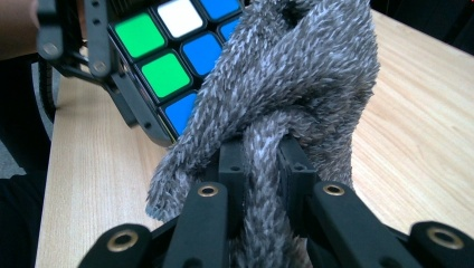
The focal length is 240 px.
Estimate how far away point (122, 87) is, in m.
0.112
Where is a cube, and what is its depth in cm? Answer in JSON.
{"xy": [169, 50], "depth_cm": 12.5}
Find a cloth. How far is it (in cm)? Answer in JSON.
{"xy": [291, 94], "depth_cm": 8.4}
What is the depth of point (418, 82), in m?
0.336
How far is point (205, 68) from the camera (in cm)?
12.8
